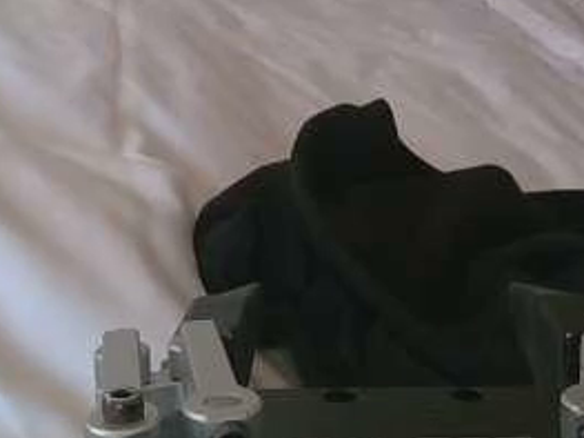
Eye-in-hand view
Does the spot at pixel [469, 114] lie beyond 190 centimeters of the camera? No.
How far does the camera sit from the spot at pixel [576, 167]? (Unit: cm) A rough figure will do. I'd estimate 79 centimeters.
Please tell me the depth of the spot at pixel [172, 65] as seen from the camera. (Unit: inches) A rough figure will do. I'd estimate 21 inches.
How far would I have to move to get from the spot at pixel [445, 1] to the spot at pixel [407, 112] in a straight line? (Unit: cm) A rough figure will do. My estimate is 71 centimeters.
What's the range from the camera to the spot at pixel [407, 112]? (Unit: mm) It's 707 millimeters away.
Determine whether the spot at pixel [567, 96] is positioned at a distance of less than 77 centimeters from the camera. No.
